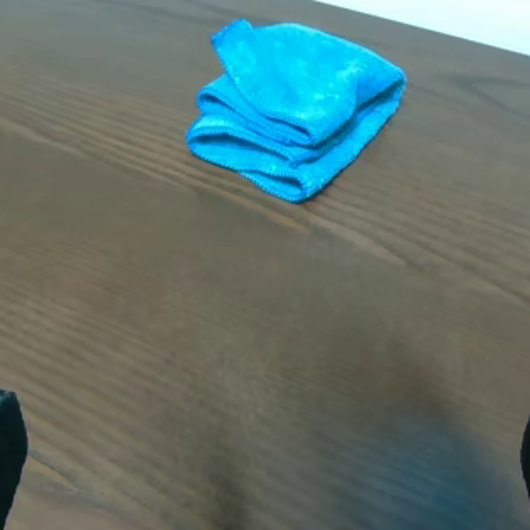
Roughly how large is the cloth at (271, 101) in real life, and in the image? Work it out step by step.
Real size ≈ 11.7 cm
Opposite edges: (217, 79), (368, 142)
Size in the image = √((368 - 217)² + (142 - 79)²) = 164 px
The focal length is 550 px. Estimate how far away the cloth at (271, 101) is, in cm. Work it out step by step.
Distance = focal length · real size / size in the image = 550 · 11.7 / 164 = 39.2 cm
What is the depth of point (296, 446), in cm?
23.7
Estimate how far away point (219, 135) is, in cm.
36.6
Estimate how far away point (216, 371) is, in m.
0.261
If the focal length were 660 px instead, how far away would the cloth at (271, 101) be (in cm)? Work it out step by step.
Distance = focal length · real size / size in the image = 660 · 11.7 / 164 = 47.1 cm
